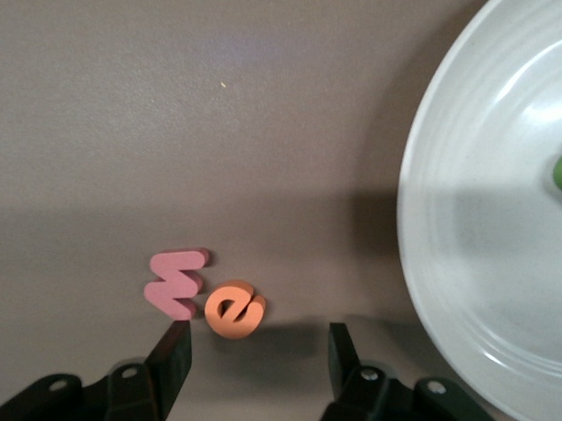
### How far into the scene is the spot at x=291, y=12, counting from the camera, in inches? Leave out the unit.
5.8

### How far is the spot at x=293, y=157 from me, looking through this camera, in inches? Leave out the unit.
6.1

### From the camera's point of view, is the spot at x=224, y=193 more than 3.6 inches away?
Yes

### Tell me the distance from the viewpoint to the spot at x=39, y=101. Answer in inches. Leave out the unit.
6.3

